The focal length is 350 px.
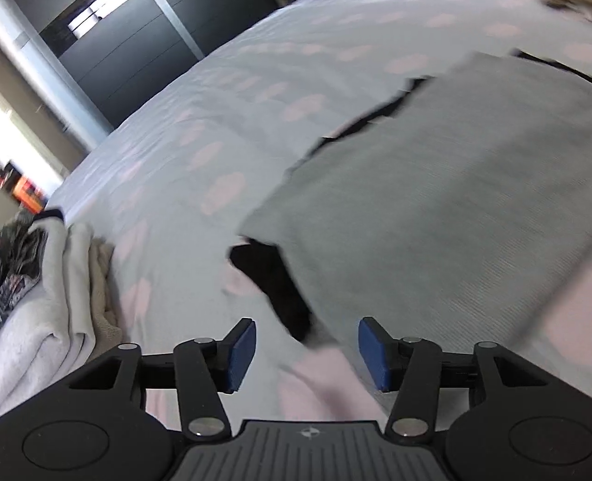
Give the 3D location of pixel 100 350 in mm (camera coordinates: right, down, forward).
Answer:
(-219, 122, 330)

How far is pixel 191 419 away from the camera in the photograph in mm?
64

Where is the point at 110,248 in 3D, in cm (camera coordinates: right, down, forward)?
(-30.4, 1.3, 51.0)

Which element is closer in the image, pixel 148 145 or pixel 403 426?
pixel 403 426

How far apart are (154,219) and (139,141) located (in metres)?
0.515

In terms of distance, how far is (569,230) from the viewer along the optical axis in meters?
0.200

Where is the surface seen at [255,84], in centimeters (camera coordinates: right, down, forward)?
(-9.3, -34.5, 71.1)

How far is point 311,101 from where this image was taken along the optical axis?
519 mm

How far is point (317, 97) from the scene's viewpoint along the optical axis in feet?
1.715

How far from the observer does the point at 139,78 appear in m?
1.978

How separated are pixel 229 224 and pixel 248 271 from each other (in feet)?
0.329

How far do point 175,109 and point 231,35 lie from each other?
155.1cm

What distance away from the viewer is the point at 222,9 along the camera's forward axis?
193.9cm

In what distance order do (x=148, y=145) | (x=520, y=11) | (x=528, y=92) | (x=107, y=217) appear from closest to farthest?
1. (x=528, y=92)
2. (x=520, y=11)
3. (x=107, y=217)
4. (x=148, y=145)

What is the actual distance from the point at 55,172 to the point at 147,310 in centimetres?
354.0

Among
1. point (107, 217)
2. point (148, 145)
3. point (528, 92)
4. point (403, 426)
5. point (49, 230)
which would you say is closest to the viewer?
point (403, 426)

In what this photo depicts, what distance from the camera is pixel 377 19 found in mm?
674

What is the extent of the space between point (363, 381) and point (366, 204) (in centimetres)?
16.6

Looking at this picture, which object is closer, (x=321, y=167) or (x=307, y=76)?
(x=321, y=167)

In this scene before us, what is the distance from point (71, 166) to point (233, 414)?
3.988 m

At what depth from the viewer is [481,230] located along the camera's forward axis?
0.789 ft

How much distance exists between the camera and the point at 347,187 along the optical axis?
0.346 meters

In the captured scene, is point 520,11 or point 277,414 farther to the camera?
point 520,11
